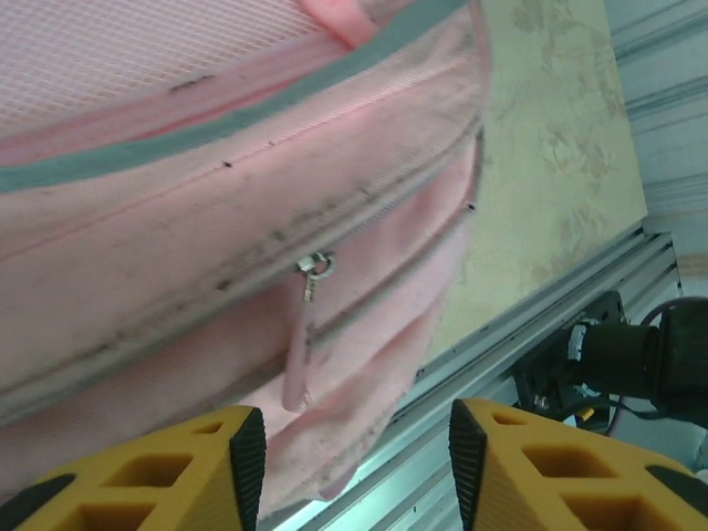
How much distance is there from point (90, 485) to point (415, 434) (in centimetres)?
25.4

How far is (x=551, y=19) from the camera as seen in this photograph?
1.437 feet

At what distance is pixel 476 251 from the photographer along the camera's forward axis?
338 mm

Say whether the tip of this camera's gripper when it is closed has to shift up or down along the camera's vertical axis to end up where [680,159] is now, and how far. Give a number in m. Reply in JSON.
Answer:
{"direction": "up", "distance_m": 0.174}

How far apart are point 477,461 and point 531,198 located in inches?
14.16

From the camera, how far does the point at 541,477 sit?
6.1 centimetres

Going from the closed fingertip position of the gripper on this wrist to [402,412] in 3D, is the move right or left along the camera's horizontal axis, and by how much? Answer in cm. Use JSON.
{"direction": "right", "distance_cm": 3.3}

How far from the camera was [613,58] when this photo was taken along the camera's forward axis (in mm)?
525

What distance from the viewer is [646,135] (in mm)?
582

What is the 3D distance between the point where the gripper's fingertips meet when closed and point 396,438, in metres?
0.20

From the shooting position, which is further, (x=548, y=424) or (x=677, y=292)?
(x=677, y=292)

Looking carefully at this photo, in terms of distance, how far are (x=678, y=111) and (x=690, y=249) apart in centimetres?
18.7

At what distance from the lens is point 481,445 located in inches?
2.88

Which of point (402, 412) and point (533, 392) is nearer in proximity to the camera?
point (402, 412)

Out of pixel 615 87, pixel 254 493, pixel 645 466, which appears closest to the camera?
pixel 645 466

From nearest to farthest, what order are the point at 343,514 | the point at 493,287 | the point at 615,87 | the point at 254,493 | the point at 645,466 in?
1. the point at 645,466
2. the point at 254,493
3. the point at 343,514
4. the point at 493,287
5. the point at 615,87

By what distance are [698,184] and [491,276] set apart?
1.376ft

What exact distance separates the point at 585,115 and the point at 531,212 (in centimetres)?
16.8

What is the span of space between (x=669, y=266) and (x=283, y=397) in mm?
647

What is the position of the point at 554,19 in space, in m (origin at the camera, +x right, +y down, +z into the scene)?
(0.211, -0.254, 0.443)

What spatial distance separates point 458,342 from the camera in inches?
12.60

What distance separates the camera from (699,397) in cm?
29.1

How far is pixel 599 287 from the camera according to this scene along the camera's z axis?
458 millimetres

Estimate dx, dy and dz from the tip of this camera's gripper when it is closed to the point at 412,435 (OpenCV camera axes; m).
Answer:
(0.039, 0.078, 0.194)

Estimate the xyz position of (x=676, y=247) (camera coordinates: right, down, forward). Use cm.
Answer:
(45.9, -2.6, 60.3)

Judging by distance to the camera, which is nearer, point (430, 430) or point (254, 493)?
point (254, 493)

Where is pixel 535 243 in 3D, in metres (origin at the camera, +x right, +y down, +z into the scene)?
(0.168, -0.019, 0.391)
